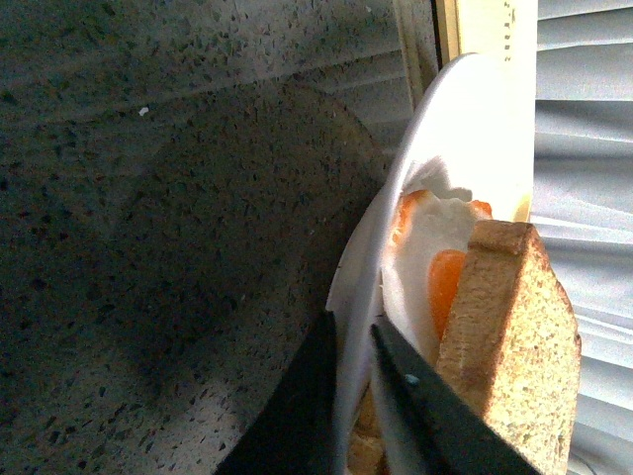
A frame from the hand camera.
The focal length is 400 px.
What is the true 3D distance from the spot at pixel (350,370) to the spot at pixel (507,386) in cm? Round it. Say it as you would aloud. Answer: Six centimetres.
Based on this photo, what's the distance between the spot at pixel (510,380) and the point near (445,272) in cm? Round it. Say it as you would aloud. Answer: Four centimetres.
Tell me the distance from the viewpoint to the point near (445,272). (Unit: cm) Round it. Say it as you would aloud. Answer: Fifteen centimetres.
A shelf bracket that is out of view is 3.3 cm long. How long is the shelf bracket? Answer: 3.3 cm
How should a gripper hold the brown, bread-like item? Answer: Gently, by its sides, without squeezing hard
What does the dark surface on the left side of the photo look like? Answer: Dark, speckled and slightly shiny
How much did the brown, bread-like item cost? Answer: Can't tell from the photo
